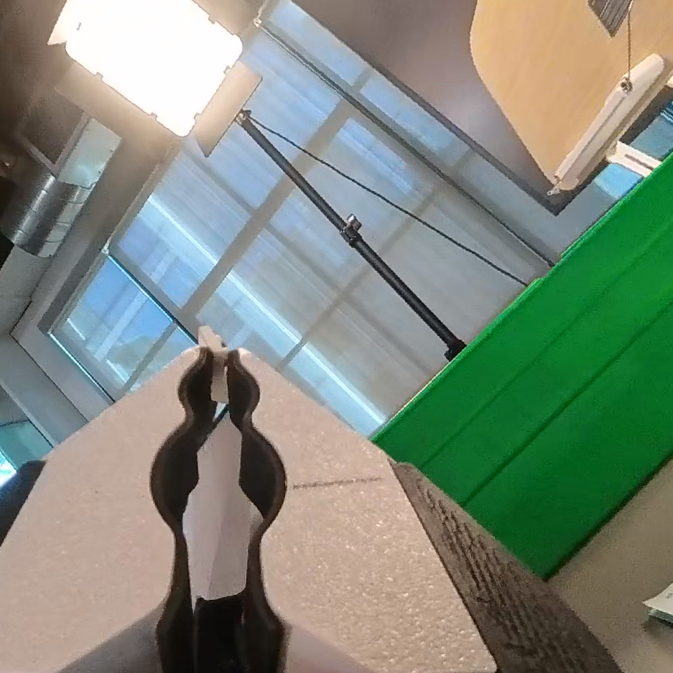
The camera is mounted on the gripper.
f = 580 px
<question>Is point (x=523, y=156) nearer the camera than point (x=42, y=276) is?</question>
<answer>yep</answer>
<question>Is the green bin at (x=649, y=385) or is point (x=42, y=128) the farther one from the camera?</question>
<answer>point (x=42, y=128)</answer>
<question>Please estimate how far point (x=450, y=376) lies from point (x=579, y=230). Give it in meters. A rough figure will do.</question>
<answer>~2.91 meters</answer>
